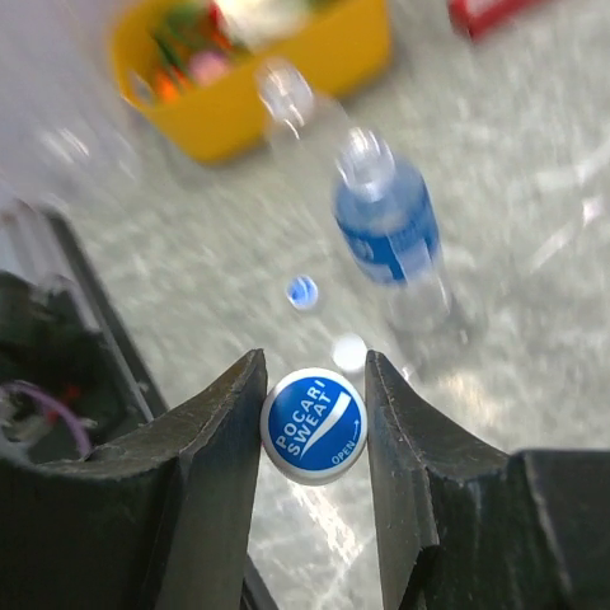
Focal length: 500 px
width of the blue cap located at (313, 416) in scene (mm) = 28
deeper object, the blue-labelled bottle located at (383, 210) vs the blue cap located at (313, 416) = blue-labelled bottle
